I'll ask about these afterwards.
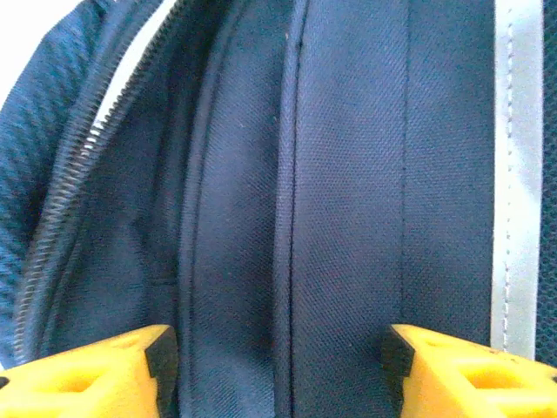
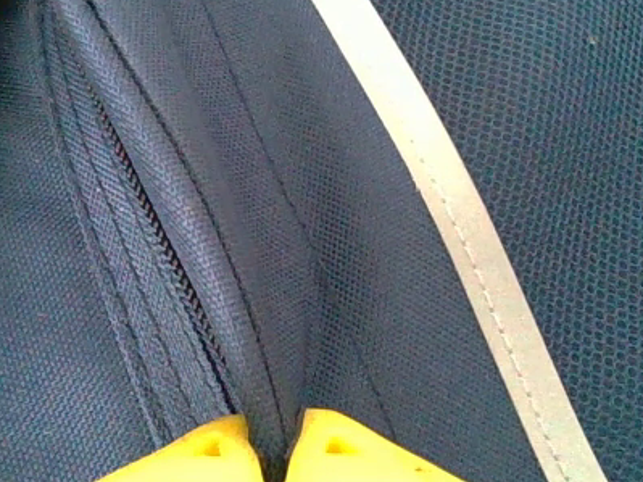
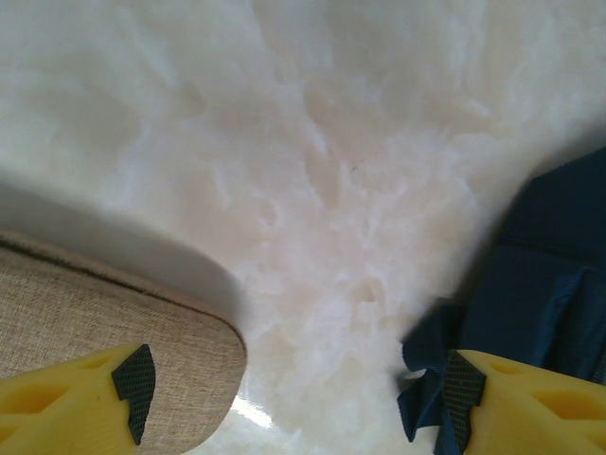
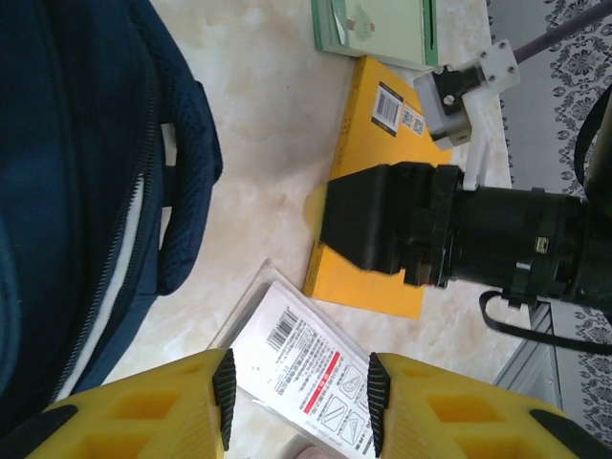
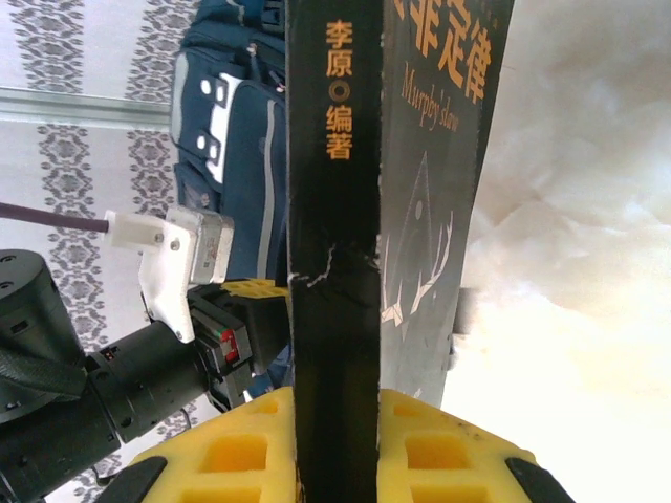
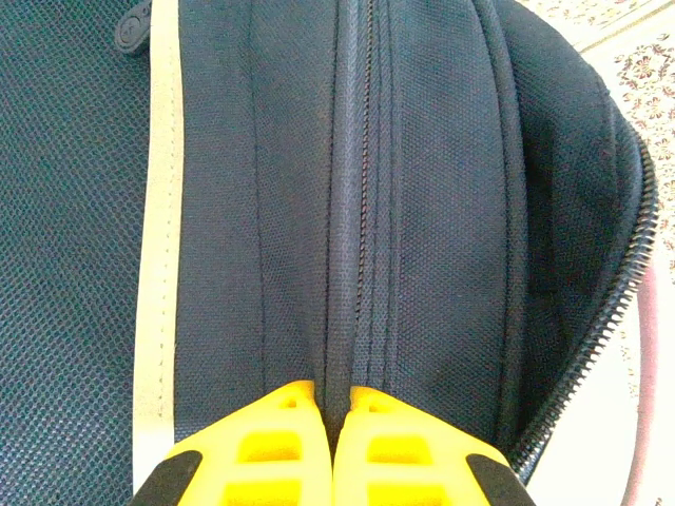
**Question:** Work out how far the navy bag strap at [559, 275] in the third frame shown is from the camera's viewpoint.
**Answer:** 16.4 cm

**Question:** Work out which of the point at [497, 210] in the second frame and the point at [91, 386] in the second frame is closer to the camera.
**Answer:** the point at [91, 386] in the second frame

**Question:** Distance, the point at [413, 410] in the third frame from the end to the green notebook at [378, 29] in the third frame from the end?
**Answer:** 35.6 cm

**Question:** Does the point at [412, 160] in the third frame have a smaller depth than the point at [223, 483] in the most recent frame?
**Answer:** no

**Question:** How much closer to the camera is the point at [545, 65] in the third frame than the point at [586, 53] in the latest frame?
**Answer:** 43.4 cm

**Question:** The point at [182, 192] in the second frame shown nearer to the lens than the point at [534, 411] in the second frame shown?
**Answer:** yes

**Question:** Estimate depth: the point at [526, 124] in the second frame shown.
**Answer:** 14.6 cm

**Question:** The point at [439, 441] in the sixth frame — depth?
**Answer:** 6.7 cm

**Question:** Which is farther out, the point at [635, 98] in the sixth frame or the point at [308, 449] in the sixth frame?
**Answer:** the point at [635, 98] in the sixth frame

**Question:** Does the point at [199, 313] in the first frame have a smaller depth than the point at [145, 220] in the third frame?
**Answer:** yes

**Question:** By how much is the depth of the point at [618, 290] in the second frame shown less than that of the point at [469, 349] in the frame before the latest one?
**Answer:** 11.1 cm

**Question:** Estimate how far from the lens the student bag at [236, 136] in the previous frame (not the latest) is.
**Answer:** 38.6 cm

